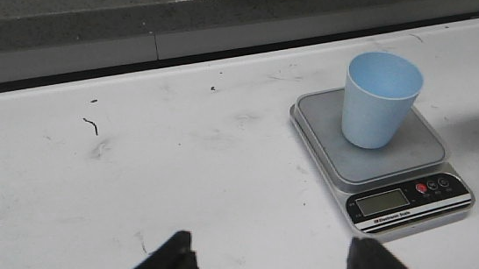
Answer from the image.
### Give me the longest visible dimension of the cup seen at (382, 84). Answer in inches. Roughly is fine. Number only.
4

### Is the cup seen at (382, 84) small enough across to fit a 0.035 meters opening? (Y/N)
N

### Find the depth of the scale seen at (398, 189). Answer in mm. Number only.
457

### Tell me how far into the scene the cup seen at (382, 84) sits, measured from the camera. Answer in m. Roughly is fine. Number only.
0.46

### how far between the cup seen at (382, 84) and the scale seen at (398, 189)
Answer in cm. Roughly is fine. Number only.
11

